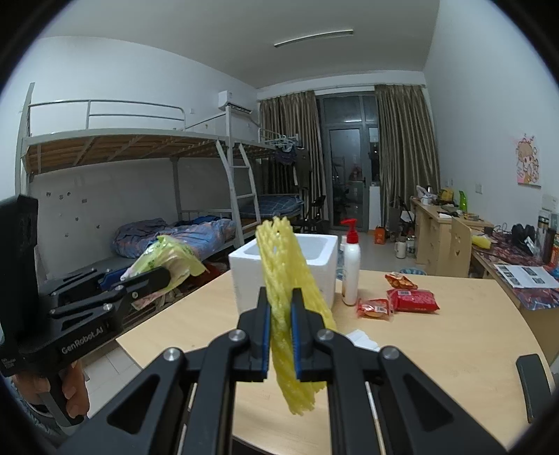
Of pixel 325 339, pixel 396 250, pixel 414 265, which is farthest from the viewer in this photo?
pixel 396 250

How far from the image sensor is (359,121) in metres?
3.25

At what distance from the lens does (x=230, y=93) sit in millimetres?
2866

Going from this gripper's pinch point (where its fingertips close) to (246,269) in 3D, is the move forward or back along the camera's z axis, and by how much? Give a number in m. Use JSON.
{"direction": "forward", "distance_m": 0.237}

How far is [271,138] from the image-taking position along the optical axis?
12.371 feet

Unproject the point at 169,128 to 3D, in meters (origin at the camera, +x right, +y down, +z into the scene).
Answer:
(-1.442, -1.428, 2.256)

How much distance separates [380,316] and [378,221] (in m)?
3.45

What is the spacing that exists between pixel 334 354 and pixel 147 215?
8.554 ft

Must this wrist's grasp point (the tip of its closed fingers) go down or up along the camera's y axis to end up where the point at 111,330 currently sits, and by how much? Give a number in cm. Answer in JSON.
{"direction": "down", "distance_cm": 2.0}

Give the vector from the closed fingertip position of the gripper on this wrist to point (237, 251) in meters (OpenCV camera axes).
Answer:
(-0.081, -0.012, 0.273)

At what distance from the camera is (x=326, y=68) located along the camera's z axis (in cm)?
284.3

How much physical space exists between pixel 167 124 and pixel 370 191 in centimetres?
336.1

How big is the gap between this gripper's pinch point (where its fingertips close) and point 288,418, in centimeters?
21.5

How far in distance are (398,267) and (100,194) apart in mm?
3387

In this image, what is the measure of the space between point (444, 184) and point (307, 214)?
7.989 feet

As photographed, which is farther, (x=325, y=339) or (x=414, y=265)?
(x=414, y=265)

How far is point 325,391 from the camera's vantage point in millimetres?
247

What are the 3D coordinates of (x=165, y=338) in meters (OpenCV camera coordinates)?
(-0.237, 0.207, 0.364)

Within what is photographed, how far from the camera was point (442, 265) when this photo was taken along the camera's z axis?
1.35m

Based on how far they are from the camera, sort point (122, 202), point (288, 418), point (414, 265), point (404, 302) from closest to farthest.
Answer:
point (288, 418)
point (404, 302)
point (122, 202)
point (414, 265)

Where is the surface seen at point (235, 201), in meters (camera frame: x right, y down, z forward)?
(-0.402, -0.332, 1.900)

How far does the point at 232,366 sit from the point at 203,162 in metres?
3.21

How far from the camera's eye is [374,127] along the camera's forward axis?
3.16 metres

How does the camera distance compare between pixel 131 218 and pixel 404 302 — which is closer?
pixel 404 302

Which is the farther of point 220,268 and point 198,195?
point 198,195

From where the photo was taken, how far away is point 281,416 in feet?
0.69

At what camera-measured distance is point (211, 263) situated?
2.21m
